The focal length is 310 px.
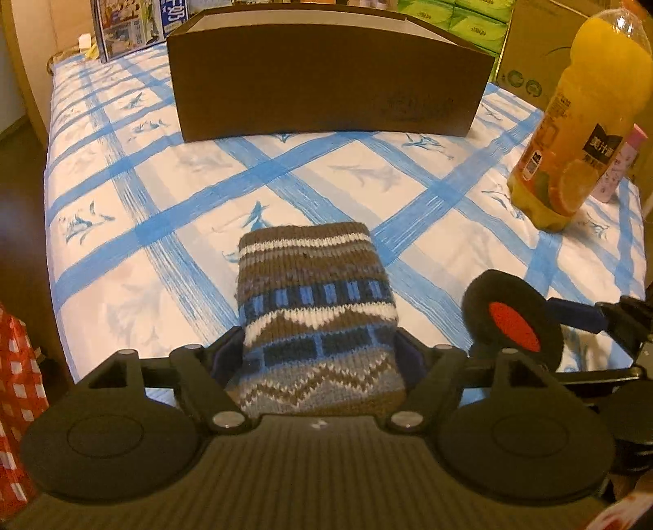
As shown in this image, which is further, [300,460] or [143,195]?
[143,195]

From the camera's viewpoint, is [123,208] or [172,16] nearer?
[123,208]

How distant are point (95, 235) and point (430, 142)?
34.6cm

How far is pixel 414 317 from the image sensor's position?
7.06 inches

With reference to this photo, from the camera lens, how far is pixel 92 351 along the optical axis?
144mm

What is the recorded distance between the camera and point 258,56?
0.22 meters

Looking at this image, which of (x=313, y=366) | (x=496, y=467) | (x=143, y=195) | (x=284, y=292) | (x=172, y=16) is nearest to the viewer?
(x=496, y=467)

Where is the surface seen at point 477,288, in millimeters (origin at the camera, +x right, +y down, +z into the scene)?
(105, 20, 182)

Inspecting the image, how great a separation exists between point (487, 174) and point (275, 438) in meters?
0.33

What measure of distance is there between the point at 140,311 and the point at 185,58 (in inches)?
8.39

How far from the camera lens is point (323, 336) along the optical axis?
0.433 ft

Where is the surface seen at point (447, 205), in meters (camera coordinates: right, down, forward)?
(0.112, -0.046, 0.247)

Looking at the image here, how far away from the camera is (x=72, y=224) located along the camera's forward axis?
0.667 ft

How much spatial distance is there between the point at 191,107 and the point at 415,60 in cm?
22.4

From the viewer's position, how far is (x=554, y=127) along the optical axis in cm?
19.3

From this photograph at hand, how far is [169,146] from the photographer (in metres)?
0.27

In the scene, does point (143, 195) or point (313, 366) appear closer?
point (313, 366)

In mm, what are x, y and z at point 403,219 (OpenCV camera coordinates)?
(66, -30, 230)

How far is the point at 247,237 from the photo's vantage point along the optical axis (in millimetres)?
187

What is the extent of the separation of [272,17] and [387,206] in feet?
1.23

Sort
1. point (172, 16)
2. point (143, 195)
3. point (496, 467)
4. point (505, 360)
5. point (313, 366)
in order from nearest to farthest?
point (496, 467) < point (505, 360) < point (313, 366) < point (143, 195) < point (172, 16)

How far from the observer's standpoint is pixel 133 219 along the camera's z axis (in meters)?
0.21

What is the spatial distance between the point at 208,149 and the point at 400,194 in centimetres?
18.6
